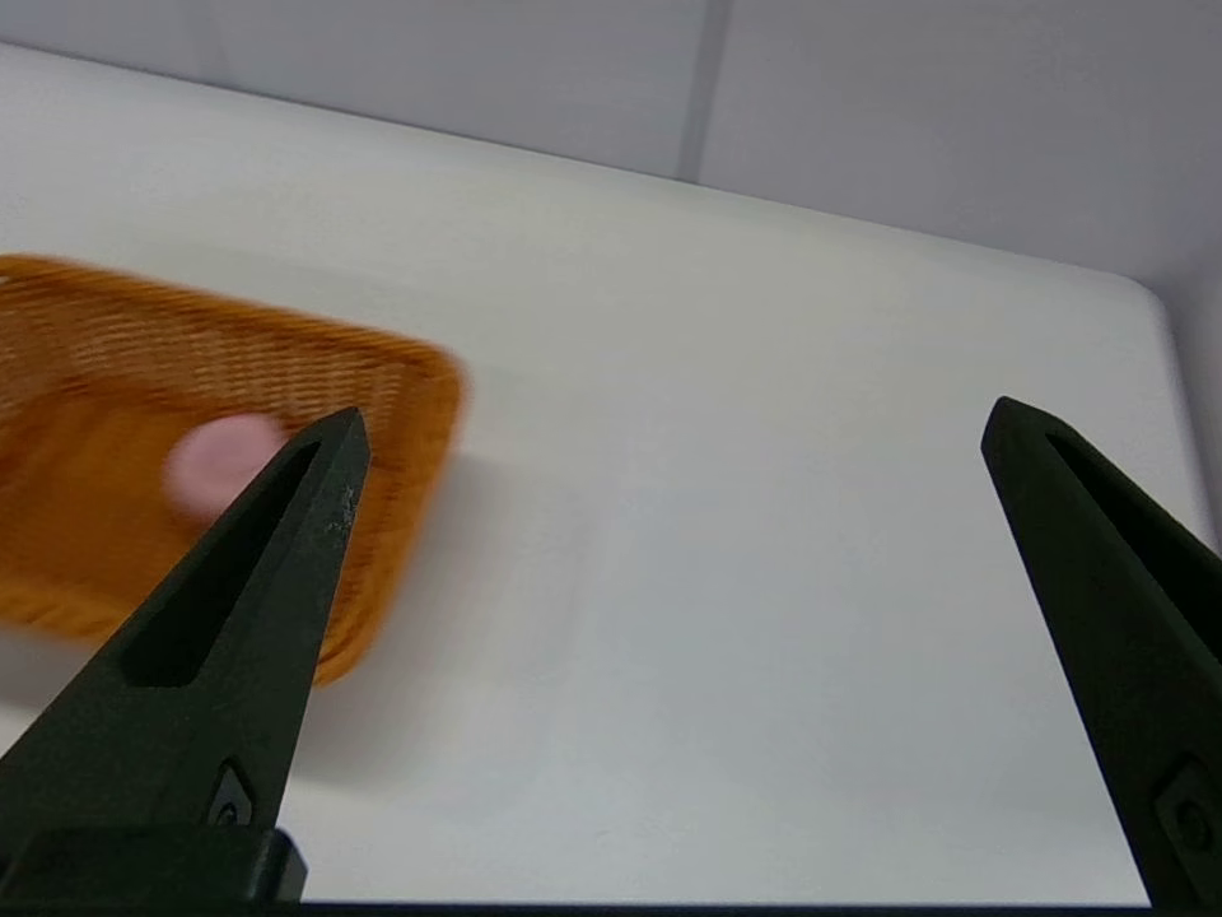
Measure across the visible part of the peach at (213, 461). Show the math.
True span ≈ 6.2 cm
Opposite edges: (175, 504), (257, 414)
Span in pixels = √((257 − 175)² + (504 − 414)²) = 122 px
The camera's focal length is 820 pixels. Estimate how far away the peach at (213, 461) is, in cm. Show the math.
Depth = focal length × true span ÷ span in pixels = 820 × 6.2 ÷ 122 = 41.7 cm
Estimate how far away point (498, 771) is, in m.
0.38
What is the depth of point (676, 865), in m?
0.36
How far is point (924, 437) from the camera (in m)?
0.51
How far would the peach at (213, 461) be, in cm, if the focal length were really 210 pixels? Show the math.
Depth = focal length × true span ÷ span in pixels = 210 × 6.2 ÷ 122 = 10.7 cm
